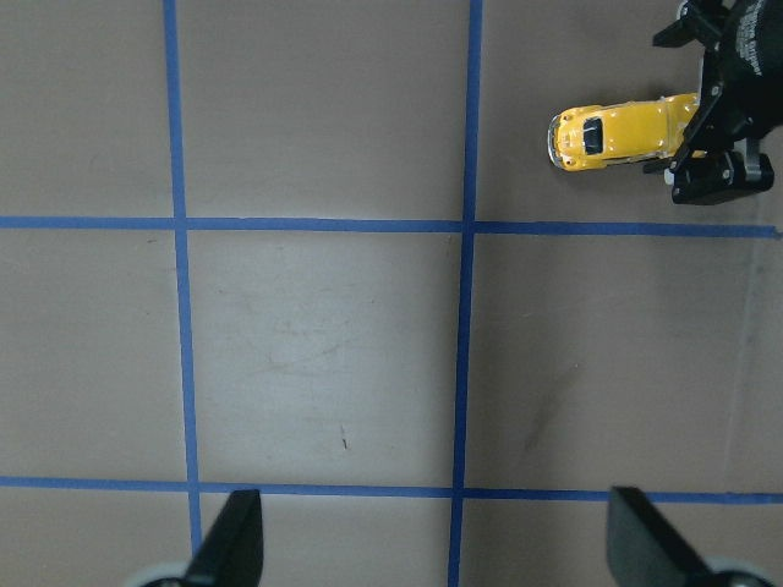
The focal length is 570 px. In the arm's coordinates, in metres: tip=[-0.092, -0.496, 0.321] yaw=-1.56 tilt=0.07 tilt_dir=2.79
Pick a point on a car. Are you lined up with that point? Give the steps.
Car: at (591, 137)
Where the gripper would land: (418, 298)
Offset right in the image ≈ 0.122 m
Offset up in the image ≈ 0.126 m
Image right, in the arm's axes = (cos(yaw), sin(yaw)) = (cos(-1.56), sin(-1.56)) = (0.011, -1.000)
Image up, in the arm's axes = (-sin(yaw), cos(yaw)) = (1.000, 0.011)
Move = offset right × image right + offset up × image up = 0.122 × (0.011, -1.000) + 0.126 × (1.000, 0.011) = (0.127, -0.121) m
Goal = tip + move = (-0.092, -0.496) + (0.127, -0.121) = (0.035, -0.617) m
Length of the move = √(0.127² + (-0.121)²) = 0.175 m
Lined up (within 0.02 m)? 0.175 ≥ 0.02, so no
